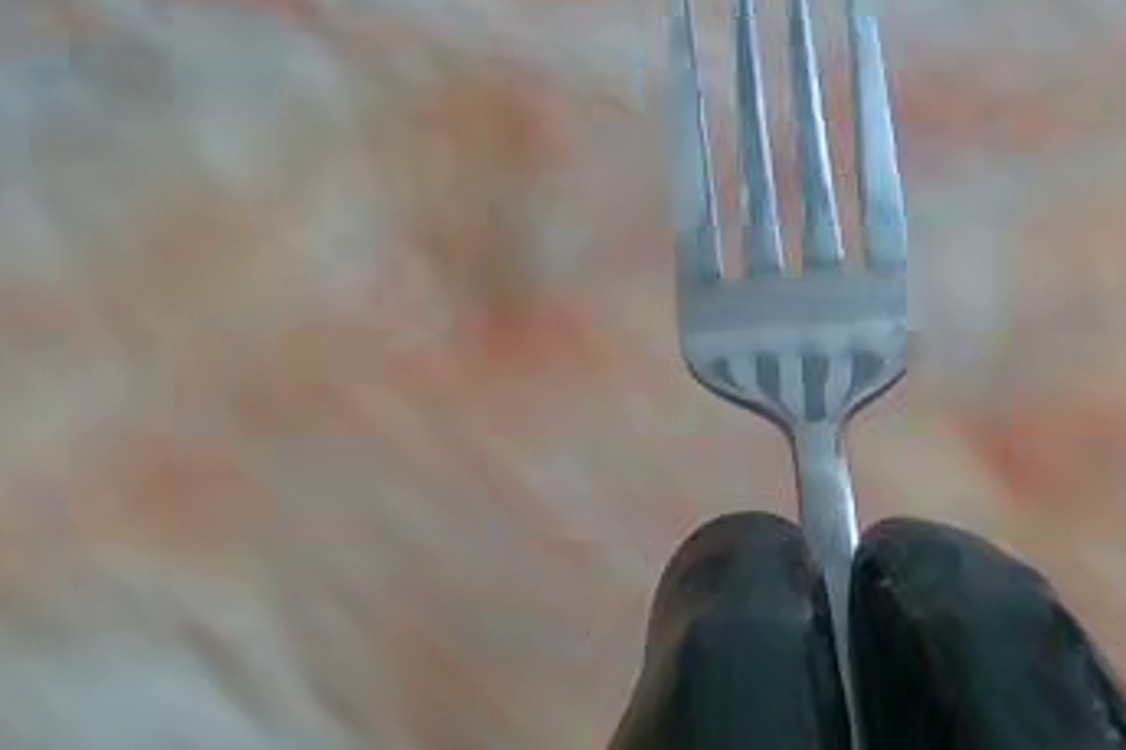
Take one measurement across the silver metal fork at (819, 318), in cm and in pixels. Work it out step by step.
True span: about 2.2 cm
Opposite edges: (679, 326), (904, 314)
Apparent span = sqrt((904 - 679)^2 + (326 - 314)^2) = 225 px
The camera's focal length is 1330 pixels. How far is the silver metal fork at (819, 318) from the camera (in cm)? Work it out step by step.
Distance from the camera = focal length * true span / apparent span = 1330 * 2.2 / 225 = 13.0 cm
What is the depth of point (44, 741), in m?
0.197
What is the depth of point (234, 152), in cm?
36.5
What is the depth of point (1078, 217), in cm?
32.2
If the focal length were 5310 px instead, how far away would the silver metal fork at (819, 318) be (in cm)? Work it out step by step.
Distance from the camera = focal length * true span / apparent span = 5310 * 2.2 / 225 = 51.9 cm
